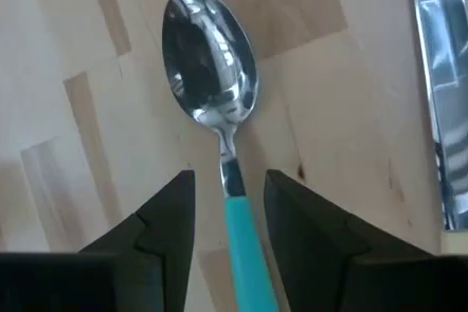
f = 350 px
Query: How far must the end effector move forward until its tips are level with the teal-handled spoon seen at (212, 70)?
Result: 3.8 centimetres
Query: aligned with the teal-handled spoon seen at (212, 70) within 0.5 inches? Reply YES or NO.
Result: NO
